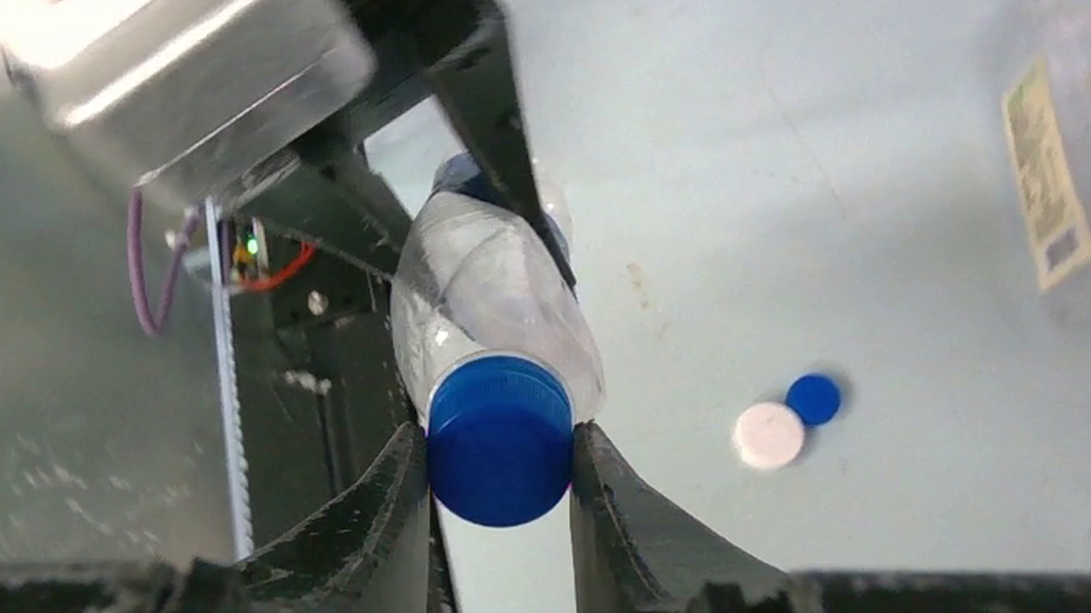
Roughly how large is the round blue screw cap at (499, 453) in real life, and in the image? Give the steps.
Real size: about 3.2 cm
Edges: (499, 355), (499, 527)
Size in pixels = 527 - 355 = 172 px
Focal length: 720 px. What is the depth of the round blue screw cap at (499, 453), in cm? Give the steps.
Depth = focal length * real size / size in pixels = 720 * 3.2 / 172 = 13.4 cm
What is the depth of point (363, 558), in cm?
8.0
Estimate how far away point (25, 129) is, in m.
0.63
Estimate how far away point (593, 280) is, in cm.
48.9
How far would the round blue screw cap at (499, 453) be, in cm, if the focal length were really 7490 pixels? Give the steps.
Depth = focal length * real size / size in pixels = 7490 * 3.2 / 172 = 139.3 cm
